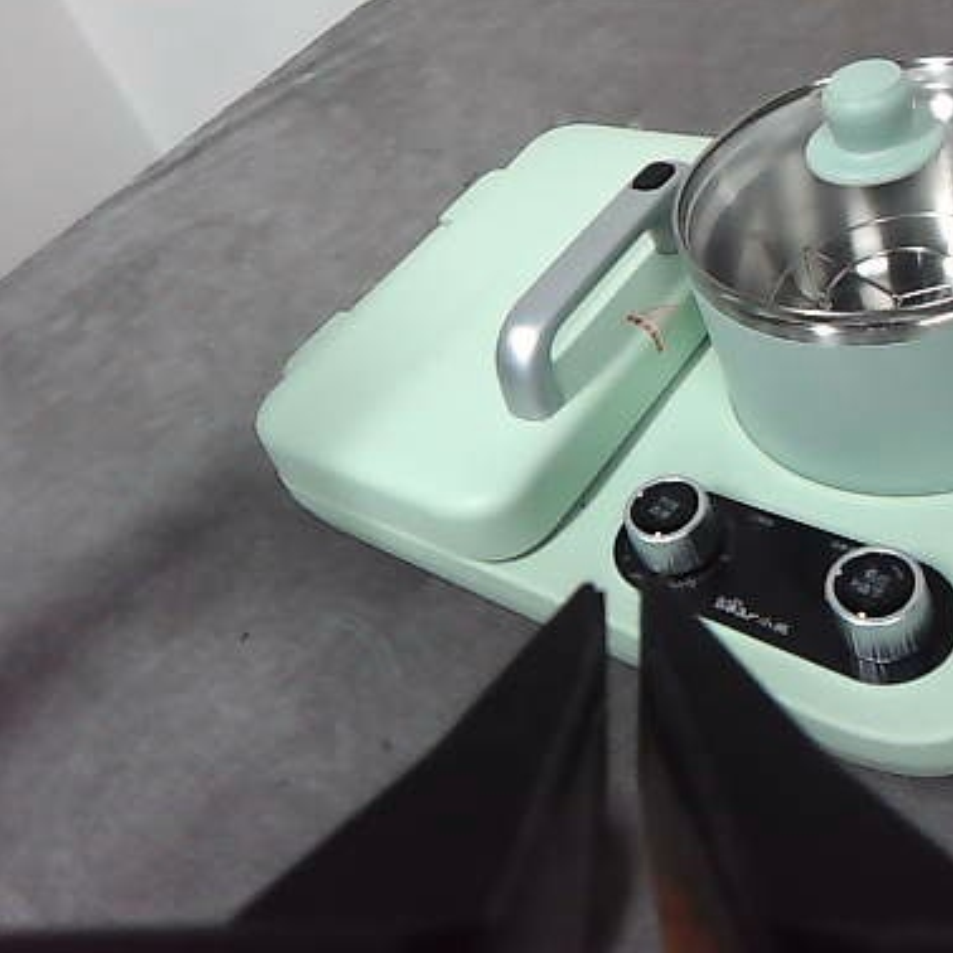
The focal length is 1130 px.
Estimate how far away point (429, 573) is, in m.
0.539
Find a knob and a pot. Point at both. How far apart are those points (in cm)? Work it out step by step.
Knob: at (674, 533), depth ≈ 41.4 cm
Pot: at (896, 235), depth ≈ 44.1 cm
Difference in the image plane ≈ 14.1 cm
Depth difference = 44.1 - 41.4 = 2.7 cm
Straight-line distance = √(difference in the image plane² + depth difference²) = √(14.1² + 2.7²) = 14.4 cm
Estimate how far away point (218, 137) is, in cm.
98.9
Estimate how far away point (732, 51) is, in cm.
83.6
